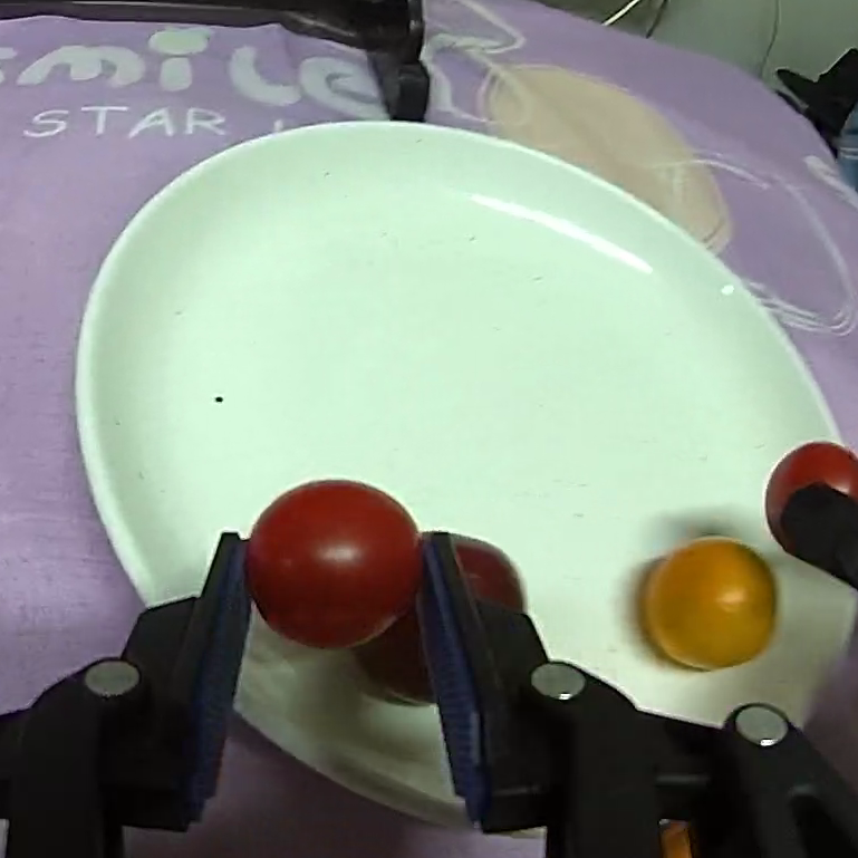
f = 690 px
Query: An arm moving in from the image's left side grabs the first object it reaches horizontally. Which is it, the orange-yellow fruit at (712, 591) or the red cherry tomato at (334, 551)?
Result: The red cherry tomato
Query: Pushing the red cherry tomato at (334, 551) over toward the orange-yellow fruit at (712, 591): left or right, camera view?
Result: Right
